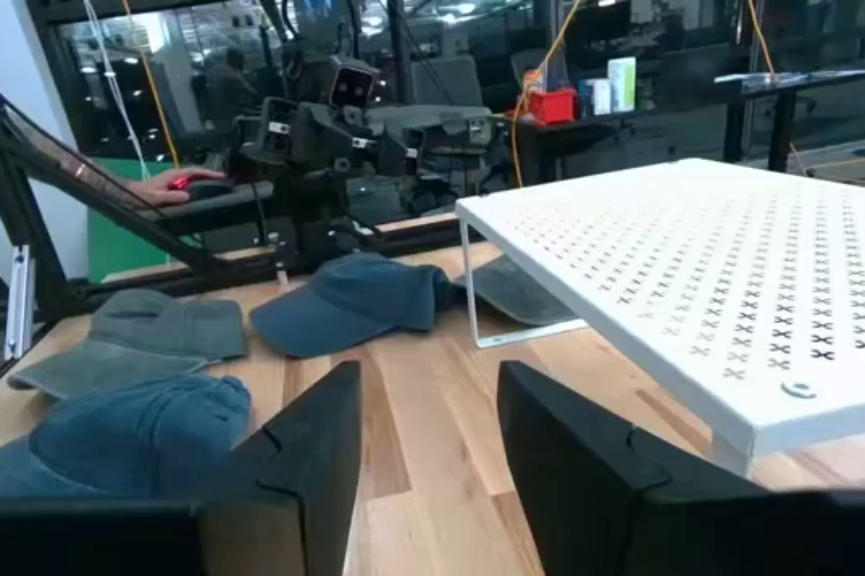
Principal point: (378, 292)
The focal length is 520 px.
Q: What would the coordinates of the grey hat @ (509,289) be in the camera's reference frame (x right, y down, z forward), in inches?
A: (4.7, 0.0, 20.2)
